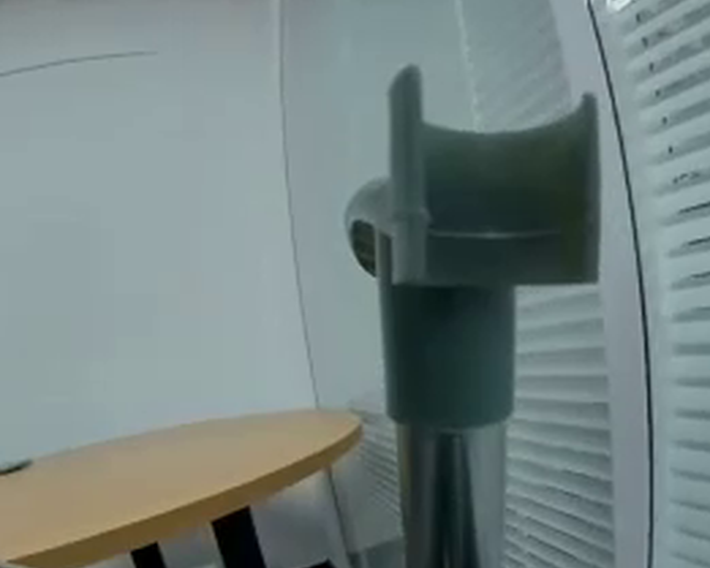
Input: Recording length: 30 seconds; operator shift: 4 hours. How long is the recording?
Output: The recording is 30 seconds long.
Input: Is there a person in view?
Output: No, nobody can be seen in the photo.
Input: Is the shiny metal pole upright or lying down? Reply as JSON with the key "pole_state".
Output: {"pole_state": "upright"}
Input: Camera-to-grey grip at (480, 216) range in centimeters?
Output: Close to 6.6 centimeters.
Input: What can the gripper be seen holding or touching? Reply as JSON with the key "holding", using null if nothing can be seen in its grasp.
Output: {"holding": null}
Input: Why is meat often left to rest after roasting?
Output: Resting helps the meat keep more of its juices when it is cut.
